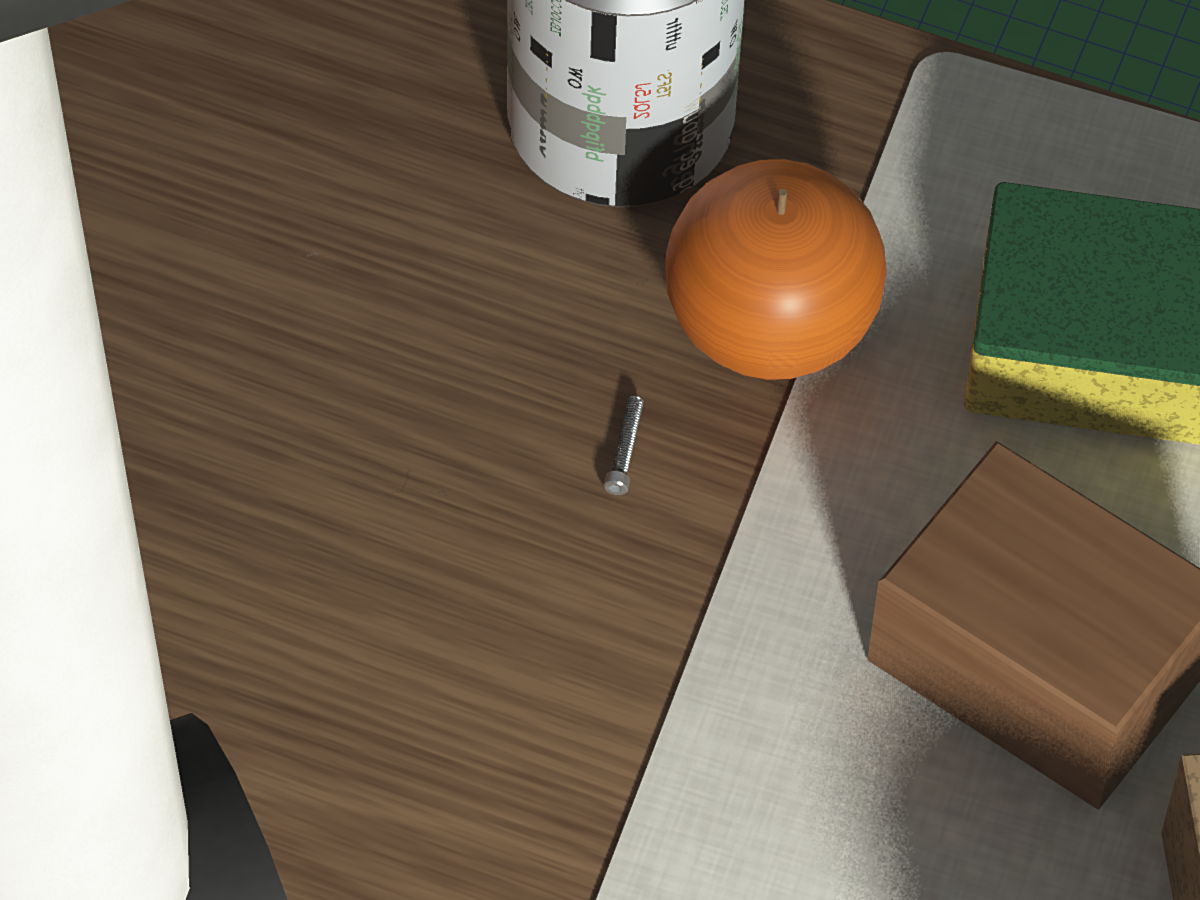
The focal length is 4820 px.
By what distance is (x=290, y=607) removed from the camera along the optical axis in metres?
1.468

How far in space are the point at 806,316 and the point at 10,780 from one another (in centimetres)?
46.5

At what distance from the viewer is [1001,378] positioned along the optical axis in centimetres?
148.7

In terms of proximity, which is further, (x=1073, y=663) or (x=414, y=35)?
(x=414, y=35)

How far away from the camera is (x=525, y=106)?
1526 mm

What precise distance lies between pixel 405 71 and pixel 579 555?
7.56 inches

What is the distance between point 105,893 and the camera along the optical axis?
3.624ft

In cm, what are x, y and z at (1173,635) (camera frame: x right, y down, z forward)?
(16.8, 5.4, 141.0)

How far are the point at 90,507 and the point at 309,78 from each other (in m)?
0.573

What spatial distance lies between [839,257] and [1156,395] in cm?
10.7

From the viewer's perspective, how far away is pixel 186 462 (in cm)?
149.4

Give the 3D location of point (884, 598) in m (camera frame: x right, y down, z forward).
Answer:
(0.084, 0.044, 1.424)

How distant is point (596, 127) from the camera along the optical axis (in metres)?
1.509

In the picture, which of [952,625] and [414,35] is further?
[414,35]

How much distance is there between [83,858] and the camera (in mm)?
1090

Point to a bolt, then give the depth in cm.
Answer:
(624,449), 149.3 cm

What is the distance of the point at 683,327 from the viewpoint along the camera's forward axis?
149.4cm
